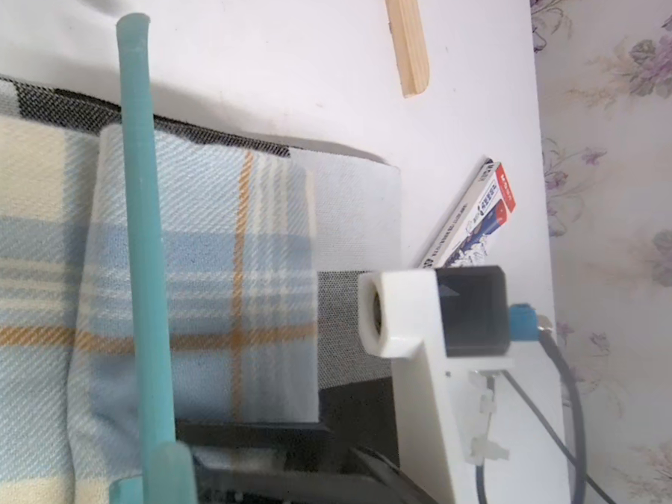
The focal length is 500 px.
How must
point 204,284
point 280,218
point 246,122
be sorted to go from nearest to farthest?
point 204,284 → point 280,218 → point 246,122

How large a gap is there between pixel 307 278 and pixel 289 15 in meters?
0.179

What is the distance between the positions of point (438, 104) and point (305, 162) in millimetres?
223

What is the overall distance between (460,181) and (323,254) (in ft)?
0.734

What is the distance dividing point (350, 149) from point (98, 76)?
20.6 centimetres

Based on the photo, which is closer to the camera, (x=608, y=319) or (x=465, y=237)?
(x=465, y=237)

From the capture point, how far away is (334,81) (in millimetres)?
392

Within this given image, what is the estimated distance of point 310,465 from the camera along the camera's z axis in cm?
23.1

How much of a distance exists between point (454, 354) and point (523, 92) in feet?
1.758

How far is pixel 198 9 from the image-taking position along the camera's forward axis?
0.295 meters

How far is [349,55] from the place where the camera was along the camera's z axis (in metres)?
0.409

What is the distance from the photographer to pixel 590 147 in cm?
75.8

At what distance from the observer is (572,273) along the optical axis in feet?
2.511

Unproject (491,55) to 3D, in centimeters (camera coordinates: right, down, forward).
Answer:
(15.1, -19.2, 60.6)

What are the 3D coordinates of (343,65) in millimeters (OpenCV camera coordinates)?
(1, -132, 402)

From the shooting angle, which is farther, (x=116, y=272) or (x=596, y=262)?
(x=596, y=262)

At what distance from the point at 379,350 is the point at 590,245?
2.069 ft

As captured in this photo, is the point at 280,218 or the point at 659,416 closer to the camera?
the point at 280,218

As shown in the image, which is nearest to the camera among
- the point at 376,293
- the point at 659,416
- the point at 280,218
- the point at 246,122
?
the point at 376,293

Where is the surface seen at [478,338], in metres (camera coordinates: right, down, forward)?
(0.045, 0.028, 0.194)

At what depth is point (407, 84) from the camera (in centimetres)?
46.1

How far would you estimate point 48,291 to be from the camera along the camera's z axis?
0.595ft

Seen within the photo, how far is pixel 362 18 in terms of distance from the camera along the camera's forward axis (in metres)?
0.427
